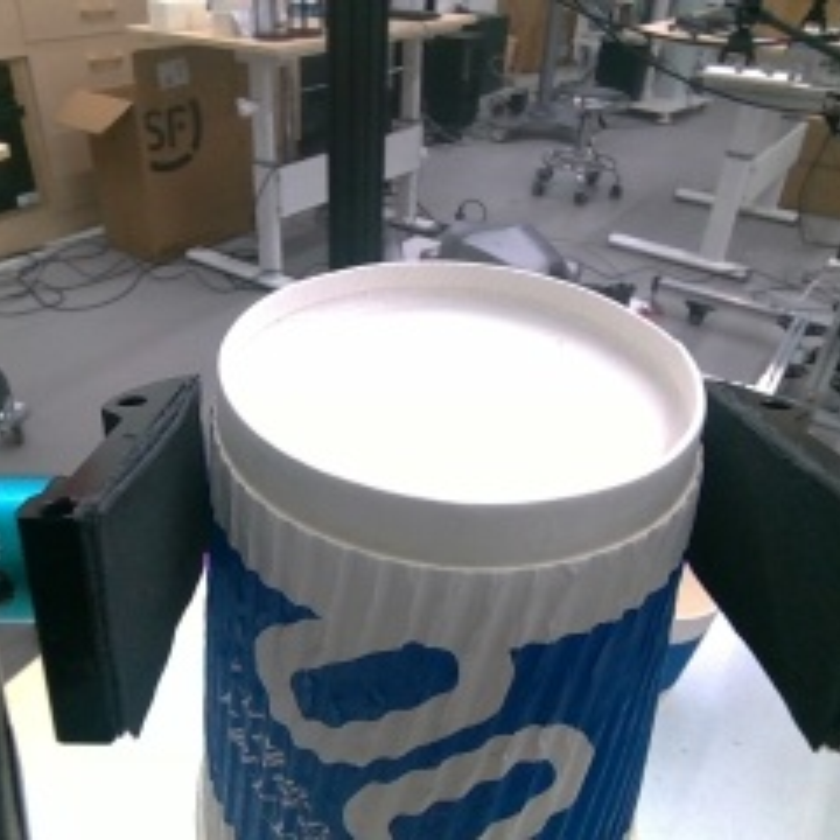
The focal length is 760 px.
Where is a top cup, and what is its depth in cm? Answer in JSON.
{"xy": [456, 579], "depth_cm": 6.6}
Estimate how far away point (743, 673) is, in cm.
48.5
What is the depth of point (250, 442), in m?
0.07
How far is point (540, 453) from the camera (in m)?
0.08
